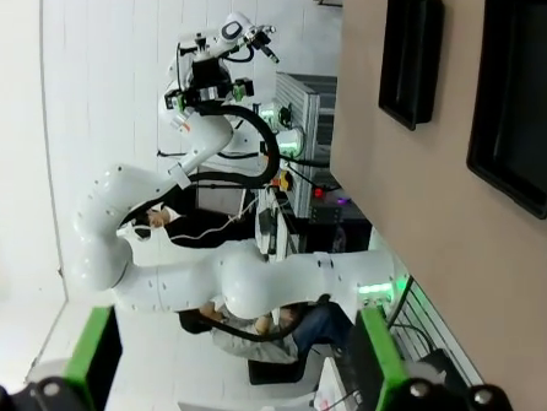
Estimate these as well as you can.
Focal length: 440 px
Q: Is the distance from the camera to point (330, 28) greater than the distance to point (339, 111)?
A: Yes
Q: Is the distance from the camera to the trays at (526, 88) greater than the distance to point (45, 308)?
A: No
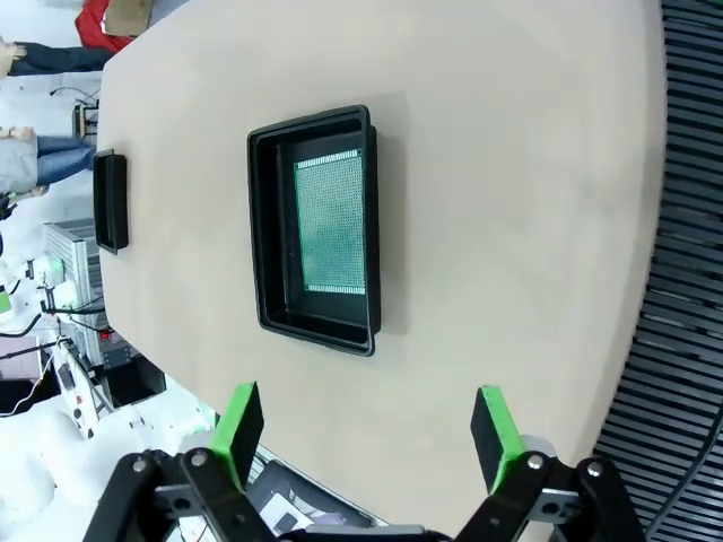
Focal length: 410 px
Q: Is the distance from the camera to point (294, 97) greater than the distance to the rack at (678, 225)?
A: Yes
Q: Is the distance from the camera to point (374, 168) greater than the distance to point (664, 153)?
A: Yes
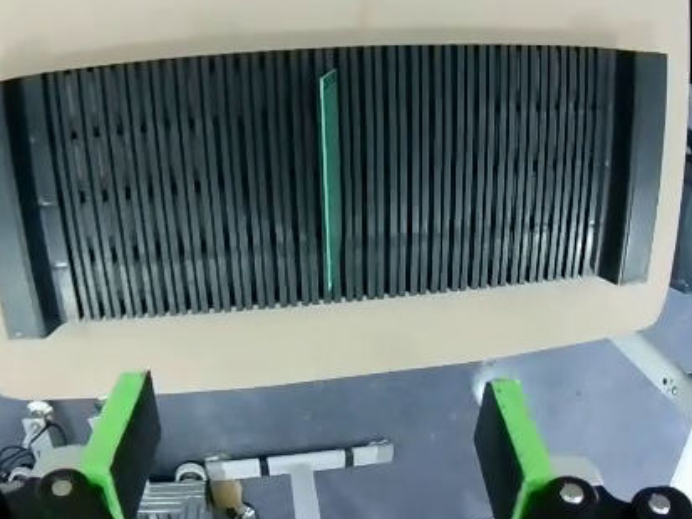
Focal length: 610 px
Q: Is the distance from the camera to the upright BCB at (329, 186) greater than the distance to point (396, 501)?
A: No
Q: Is the distance from the camera to the rack at (109, 181) greater than the distance to point (361, 414)?
A: No
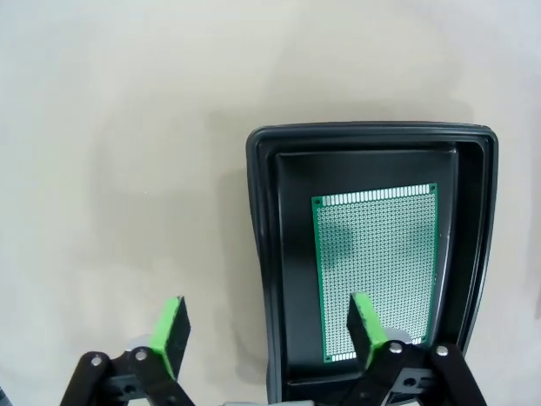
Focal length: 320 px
Q: Is the distance from the camera to the board at (376, 261) greater than the distance to point (258, 164)?
A: Yes
Q: Is the distance from the camera to point (237, 295) greater than the distance to point (190, 23)?
A: Yes
